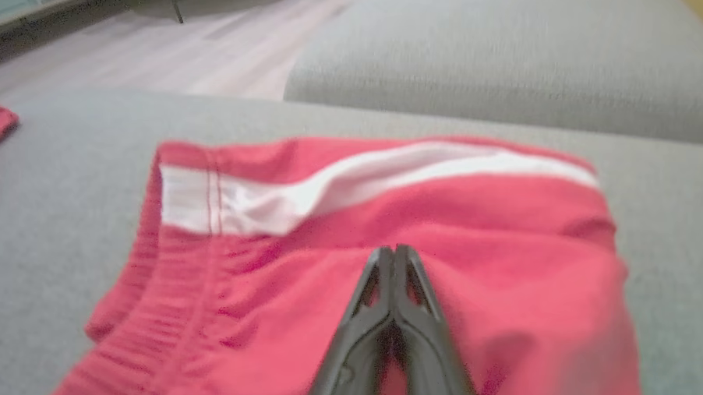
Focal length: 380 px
Seen from the camera, which is farther off, the spot at pixel 450,163 or the spot at pixel 491,82? Use a full sentence. For the spot at pixel 450,163 versus the spot at pixel 491,82, the deeper object is the spot at pixel 491,82.
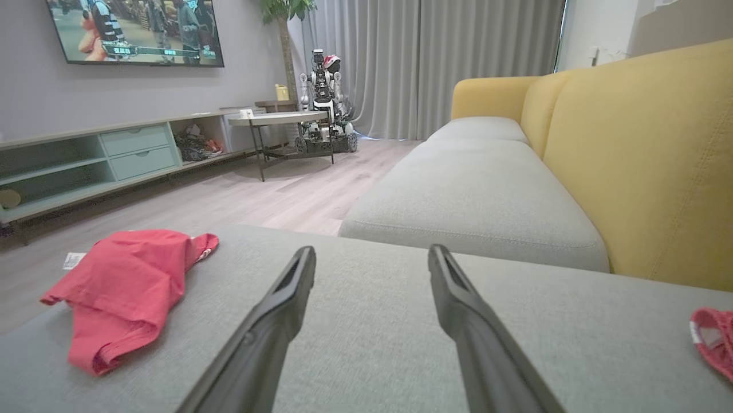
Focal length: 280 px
Seen from the camera, which is farther off, the spot at pixel 249,101 or the spot at pixel 584,144? Use a full sentence. For the spot at pixel 249,101 versus the spot at pixel 584,144, the deeper object is the spot at pixel 249,101.
